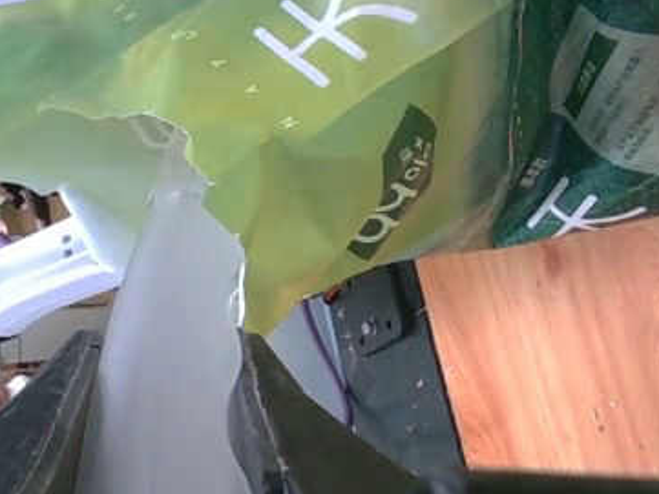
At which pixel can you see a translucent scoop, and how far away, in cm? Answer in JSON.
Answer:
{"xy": [174, 267], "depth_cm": 13.6}

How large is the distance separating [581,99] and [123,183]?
0.129m

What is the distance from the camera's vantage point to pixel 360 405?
572 millimetres

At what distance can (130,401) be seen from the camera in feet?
0.350

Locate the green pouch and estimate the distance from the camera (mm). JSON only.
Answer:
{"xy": [493, 48], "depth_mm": 194}

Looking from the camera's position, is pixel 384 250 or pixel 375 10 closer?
pixel 375 10

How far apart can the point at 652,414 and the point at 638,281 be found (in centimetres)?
5.3

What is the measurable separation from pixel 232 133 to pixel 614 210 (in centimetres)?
15.3

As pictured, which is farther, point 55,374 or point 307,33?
point 307,33

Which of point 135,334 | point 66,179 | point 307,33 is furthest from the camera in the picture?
point 66,179

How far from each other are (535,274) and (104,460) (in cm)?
33.0

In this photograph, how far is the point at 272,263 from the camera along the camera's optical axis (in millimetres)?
167

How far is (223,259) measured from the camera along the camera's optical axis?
14.2cm

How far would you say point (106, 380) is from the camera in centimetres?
11.0

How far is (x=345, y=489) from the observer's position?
0.073 metres

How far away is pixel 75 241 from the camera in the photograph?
513 millimetres

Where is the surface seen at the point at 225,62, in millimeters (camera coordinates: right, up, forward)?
(-23, 41, 172)

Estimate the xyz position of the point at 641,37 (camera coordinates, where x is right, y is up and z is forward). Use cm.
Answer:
(7.9, 5.5, 22.4)

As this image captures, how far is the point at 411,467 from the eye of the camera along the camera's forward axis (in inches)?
20.13
